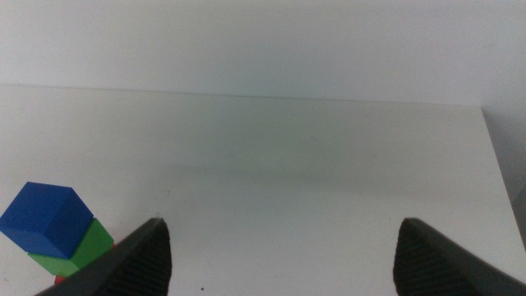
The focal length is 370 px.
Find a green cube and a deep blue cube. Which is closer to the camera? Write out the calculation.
Green cube: pixel (95, 243), depth ~ 39.2 cm
Deep blue cube: pixel (46, 218), depth ~ 33.5 cm
Comparison: 33.5 < 39.2
Closer: deep blue cube
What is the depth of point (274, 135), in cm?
60.5
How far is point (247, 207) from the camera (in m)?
0.516
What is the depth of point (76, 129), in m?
0.625
